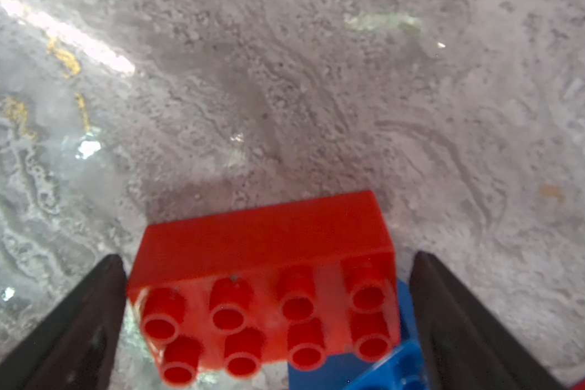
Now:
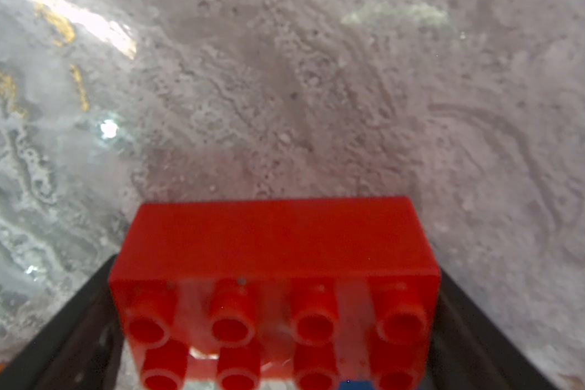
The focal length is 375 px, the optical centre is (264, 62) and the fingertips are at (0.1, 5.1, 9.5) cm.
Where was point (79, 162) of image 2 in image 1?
[81, 176]
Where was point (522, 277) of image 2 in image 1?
[462, 266]
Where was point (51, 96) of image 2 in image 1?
[58, 120]
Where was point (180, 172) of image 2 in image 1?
[169, 183]
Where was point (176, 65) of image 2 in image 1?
[166, 92]
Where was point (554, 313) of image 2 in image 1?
[492, 297]
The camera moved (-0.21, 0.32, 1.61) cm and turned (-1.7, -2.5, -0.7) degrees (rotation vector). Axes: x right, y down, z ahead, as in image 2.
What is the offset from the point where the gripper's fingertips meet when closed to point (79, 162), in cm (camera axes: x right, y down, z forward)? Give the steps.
Match in image 1: (81, 176)
Lens distortion: small
Without the rotation = (81, 176) rotated by (1.7, 2.5, 0.7) degrees = (101, 160)
Parallax in x = 101 - 79 = 22 px
Pixels from centre = 101 - 264 = -163 px
Depth = (focal length · move right - pixels from centre · move ahead) / parallax = (375 · (-0.21) - (-163) · 1.61) / 22 = (-78.75 - (-262.43)) / 22 = 183.68 / 22 = 8.3 cm
Right of the camera = (x - centre x) · depth / focal length = (79 - 264) · 8.3 / 375 = -4.1 cm
Down from the camera = (y - centre y) · depth / focal length = (162 - 62) · 8.3 / 375 = 2.2 cm
From the fingertips = (right, down, depth) - fingertips = (-4.1, 2.2, 8.3) - (0.1, 5.1, 9.5) = (-4.2, -2.9, -1.2) cm
Between the fingers? no
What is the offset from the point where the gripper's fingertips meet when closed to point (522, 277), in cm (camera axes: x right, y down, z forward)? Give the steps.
Match in image 1: (462, 266)
Lens distortion: small
Without the rotation = (462, 266) rotated by (1.7, 2.5, 0.7) degrees = (478, 259)
Parallax in x = 478 - 522 = -44 px
Pixels from centre = 478 - 264 = 214 px
Depth = (focal length · move right - pixels from centre · move ahead) / parallax = (375 · (-0.21) - 214 · 1.61) / (-44) = (-78.75 - 344.54) / (-44) = -423.29 / (-44) = 9.6 cm
Right of the camera ≈ 6.6 cm
Down from the camera ≈ 5.2 cm
From the fingertips = (right, down, depth) - fingertips = (6.6, 5.2, 9.6) - (0.1, 5.1, 9.5) = (6.5, 0.1, 0.1) cm
Between the fingers? no
